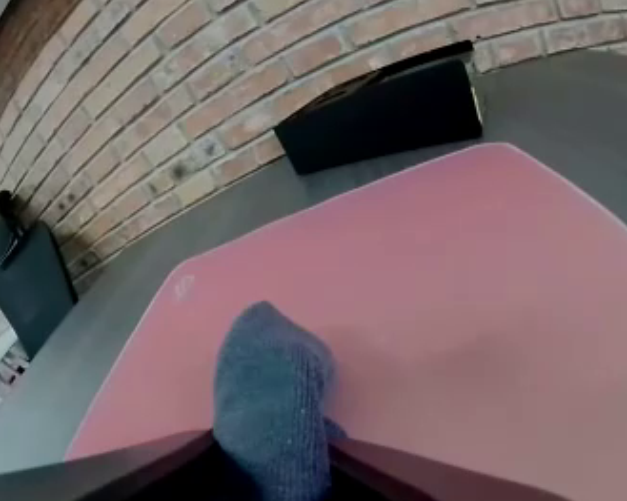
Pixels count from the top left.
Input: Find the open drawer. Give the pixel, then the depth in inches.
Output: no open drawer visible
